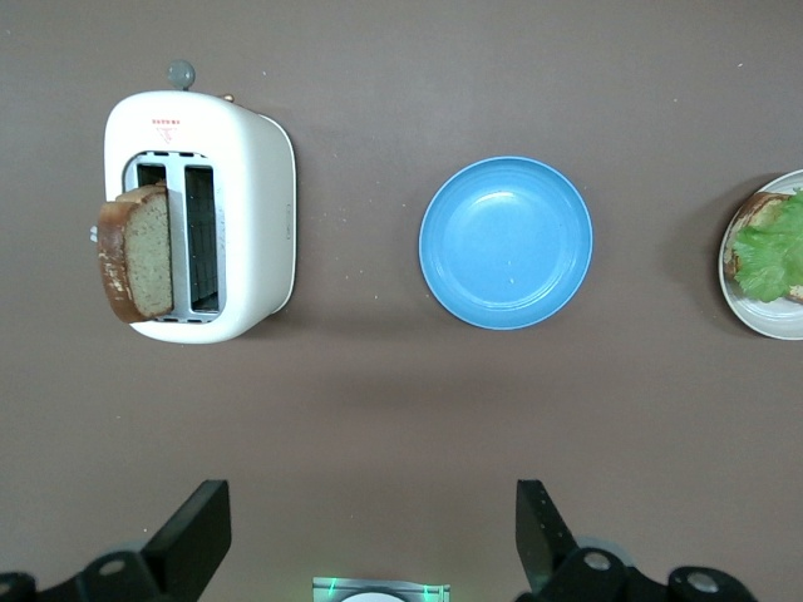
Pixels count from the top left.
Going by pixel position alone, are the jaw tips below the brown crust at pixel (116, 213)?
Yes.
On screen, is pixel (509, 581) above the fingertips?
No.
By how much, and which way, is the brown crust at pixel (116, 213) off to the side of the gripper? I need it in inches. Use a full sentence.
The side-to-side move that centers the gripper on the brown crust at pixel (116, 213) is 8.1 in to the left.
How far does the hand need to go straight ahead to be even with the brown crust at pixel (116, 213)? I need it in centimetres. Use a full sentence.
Measured along the approach axis, the fingertips are short of the brown crust at pixel (116, 213) by 20.6 cm.
